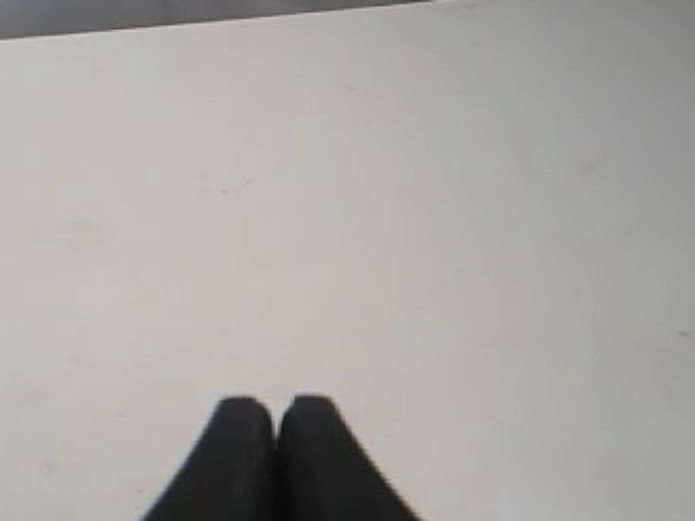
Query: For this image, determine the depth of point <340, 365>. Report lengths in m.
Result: Roughly 0.401 m.
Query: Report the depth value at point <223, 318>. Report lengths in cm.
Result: Roughly 42.4 cm.
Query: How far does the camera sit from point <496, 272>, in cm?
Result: Roughly 44.7 cm.
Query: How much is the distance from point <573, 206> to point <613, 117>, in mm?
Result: Roughly 89 mm.
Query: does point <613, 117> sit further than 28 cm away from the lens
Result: Yes.
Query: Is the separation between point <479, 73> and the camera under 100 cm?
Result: Yes.
